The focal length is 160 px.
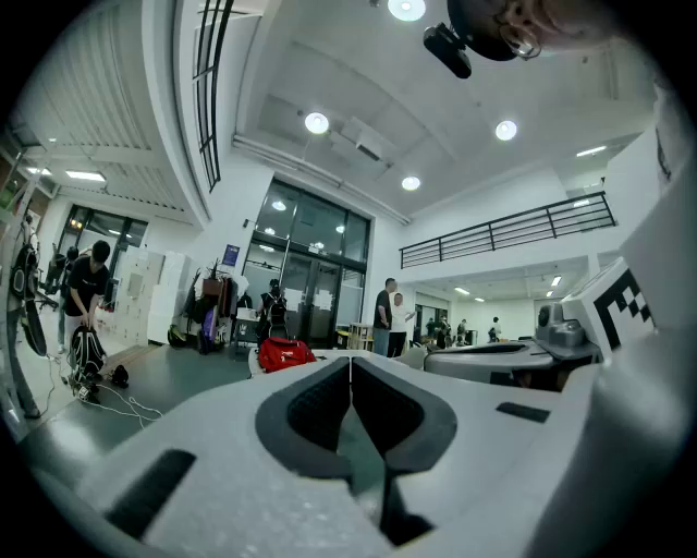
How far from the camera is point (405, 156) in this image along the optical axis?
3.906 metres

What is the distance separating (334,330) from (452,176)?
5780 mm

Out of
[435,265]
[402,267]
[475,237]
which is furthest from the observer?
[402,267]

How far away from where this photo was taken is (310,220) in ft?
14.919

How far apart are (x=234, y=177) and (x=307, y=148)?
86.70 inches

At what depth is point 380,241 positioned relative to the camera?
17.785 feet

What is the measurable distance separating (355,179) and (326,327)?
461.7 cm

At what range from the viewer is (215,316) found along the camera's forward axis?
2375 mm

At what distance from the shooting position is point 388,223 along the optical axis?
5755mm

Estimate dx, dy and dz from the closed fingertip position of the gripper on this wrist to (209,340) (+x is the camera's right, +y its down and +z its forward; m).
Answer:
(-2.407, 1.016, 2.114)

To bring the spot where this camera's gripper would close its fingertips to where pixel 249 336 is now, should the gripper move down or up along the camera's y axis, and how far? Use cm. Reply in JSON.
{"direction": "down", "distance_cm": 114.8}

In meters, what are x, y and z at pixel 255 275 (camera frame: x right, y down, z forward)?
(-2.218, -0.079, 3.580)

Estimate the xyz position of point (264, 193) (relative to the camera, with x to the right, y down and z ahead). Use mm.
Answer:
(-2102, -2105, 3533)

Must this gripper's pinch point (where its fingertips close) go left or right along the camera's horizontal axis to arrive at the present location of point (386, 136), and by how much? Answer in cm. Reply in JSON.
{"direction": "right", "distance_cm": 96.0}

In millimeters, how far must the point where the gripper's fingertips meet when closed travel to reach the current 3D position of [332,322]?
4560

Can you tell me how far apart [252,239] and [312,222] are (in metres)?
1.741

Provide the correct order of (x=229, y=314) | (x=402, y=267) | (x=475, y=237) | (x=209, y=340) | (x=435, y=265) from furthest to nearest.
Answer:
(x=402, y=267) > (x=435, y=265) > (x=475, y=237) > (x=229, y=314) > (x=209, y=340)

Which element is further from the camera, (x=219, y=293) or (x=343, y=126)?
(x=343, y=126)

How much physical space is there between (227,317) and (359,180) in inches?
204.49

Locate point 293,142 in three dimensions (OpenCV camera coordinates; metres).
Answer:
(-1.634, -4.004, 3.867)

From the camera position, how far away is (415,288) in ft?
20.148

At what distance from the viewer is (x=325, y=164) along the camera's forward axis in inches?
169.04

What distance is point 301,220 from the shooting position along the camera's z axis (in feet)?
14.362

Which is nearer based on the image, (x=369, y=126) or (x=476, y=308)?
(x=369, y=126)

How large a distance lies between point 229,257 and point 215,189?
171.2cm

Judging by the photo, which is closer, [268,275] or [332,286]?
[268,275]

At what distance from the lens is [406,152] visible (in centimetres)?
378.2
